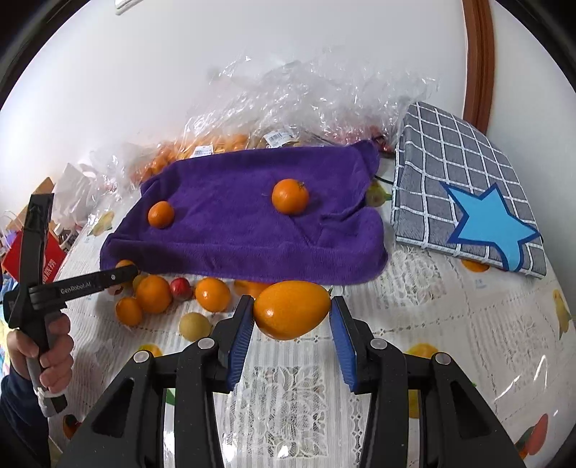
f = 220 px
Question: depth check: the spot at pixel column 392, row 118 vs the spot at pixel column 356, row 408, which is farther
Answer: The spot at pixel column 392, row 118

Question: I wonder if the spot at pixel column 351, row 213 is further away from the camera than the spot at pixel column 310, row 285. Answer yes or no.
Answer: Yes

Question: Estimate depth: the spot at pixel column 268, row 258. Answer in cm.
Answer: ~18.7 centimetres

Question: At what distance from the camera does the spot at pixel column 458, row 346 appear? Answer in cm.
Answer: ~13.7 centimetres

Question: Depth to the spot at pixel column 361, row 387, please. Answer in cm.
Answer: ~6.3 centimetres

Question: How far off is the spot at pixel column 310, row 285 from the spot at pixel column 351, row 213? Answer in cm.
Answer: ~13.6 centimetres

